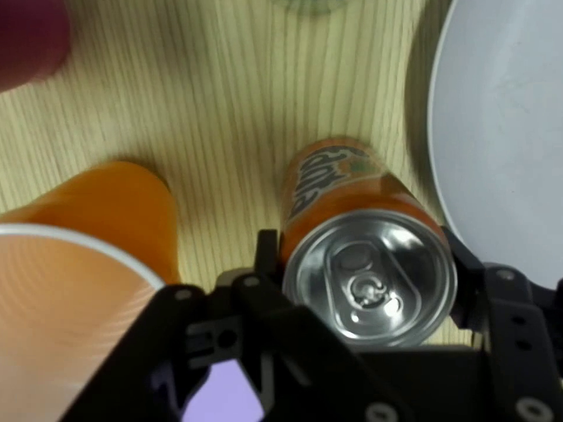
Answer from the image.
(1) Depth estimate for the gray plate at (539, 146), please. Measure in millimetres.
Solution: Around 220 millimeters.
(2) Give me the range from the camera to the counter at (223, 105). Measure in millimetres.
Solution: 220 millimeters or so.
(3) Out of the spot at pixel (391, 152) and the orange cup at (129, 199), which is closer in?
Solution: Closer: the orange cup at (129, 199)
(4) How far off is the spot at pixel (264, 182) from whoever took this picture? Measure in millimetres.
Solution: 233 millimeters, roughly.
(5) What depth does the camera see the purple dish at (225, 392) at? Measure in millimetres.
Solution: The purple dish at (225, 392) sits about 279 millimeters away.
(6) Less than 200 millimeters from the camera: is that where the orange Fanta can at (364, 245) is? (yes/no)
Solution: yes
